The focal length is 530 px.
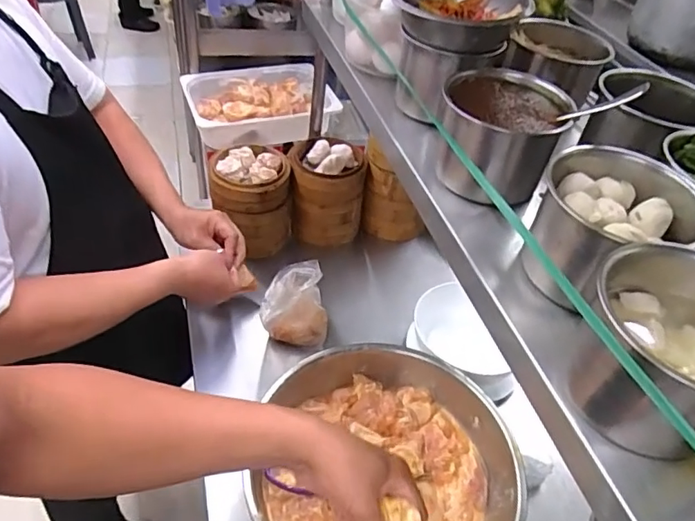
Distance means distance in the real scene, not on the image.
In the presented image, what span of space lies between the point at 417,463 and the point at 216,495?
264mm

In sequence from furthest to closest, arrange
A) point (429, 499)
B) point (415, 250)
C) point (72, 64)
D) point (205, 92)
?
point (205, 92) → point (415, 250) → point (72, 64) → point (429, 499)

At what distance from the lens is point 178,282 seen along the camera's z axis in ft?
2.487

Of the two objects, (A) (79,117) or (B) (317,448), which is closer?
(B) (317,448)

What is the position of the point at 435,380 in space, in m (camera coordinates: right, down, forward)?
(0.127, 0.174, 0.769)

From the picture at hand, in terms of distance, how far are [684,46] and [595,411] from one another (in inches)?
88.47

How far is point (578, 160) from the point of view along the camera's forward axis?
447 mm

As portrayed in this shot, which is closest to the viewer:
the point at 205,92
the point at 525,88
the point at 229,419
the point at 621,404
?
the point at 621,404

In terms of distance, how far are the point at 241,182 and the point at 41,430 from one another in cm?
61.7

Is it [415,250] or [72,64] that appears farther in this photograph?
[415,250]

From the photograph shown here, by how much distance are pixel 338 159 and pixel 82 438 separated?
712 mm

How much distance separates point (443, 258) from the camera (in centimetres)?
105.6

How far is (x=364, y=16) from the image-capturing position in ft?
2.169

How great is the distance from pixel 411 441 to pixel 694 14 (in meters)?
2.036

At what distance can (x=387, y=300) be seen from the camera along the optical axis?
1046 millimetres

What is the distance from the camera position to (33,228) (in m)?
0.657

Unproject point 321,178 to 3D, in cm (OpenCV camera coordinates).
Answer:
(-4.9, -15.2, 97.9)

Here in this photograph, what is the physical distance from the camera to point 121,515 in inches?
55.53

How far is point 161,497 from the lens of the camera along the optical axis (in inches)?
56.59

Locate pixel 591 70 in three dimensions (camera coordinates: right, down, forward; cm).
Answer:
(27.8, -21.6, 60.5)

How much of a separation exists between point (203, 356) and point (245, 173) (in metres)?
0.330

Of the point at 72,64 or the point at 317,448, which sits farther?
the point at 72,64

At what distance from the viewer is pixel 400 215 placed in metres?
1.079
